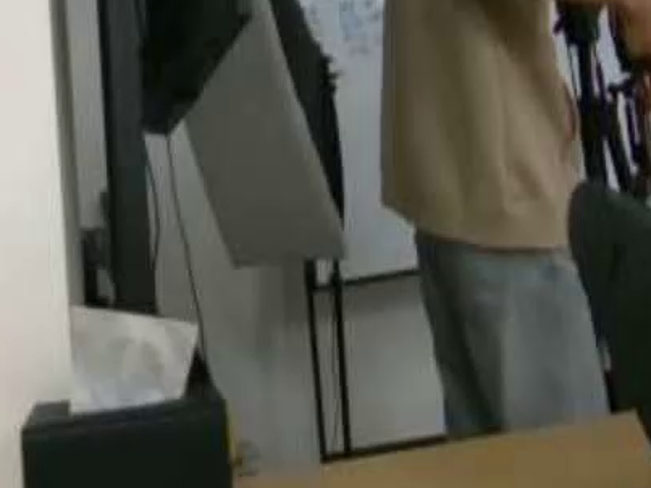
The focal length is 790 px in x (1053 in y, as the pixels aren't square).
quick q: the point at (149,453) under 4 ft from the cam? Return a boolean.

True

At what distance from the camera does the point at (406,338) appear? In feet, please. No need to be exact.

10 ft

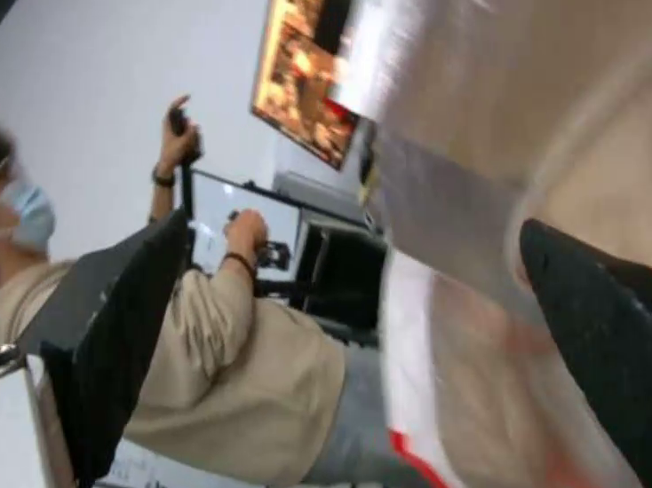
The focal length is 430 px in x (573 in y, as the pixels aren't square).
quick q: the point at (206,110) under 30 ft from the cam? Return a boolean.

True

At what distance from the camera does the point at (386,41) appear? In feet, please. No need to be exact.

1 ft

